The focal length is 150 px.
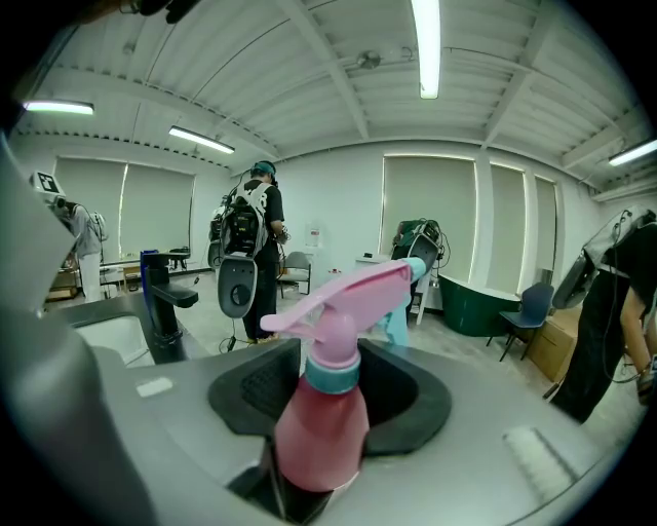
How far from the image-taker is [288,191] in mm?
3159

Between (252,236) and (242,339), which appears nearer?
(252,236)

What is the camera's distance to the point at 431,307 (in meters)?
2.182

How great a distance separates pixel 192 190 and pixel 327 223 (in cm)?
383.2

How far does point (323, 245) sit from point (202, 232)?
3.432 meters

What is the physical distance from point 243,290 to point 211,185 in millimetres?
4216

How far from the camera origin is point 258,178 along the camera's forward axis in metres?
1.159

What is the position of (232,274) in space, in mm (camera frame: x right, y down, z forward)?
(-750, 94, 1115)

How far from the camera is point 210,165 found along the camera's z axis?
129.78 inches

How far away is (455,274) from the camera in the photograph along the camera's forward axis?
2215mm

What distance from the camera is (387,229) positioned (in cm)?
256.1

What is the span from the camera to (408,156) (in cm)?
224.0

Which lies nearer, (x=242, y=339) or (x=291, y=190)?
(x=242, y=339)

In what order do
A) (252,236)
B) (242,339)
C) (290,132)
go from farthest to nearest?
(290,132), (242,339), (252,236)

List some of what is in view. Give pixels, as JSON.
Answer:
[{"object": "upright spray bottle", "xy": [320, 430]}]

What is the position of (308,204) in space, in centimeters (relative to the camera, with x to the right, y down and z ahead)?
(-38.5, -116.9, 301.4)

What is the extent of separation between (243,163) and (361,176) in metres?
3.238

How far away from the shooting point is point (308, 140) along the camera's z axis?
2604mm
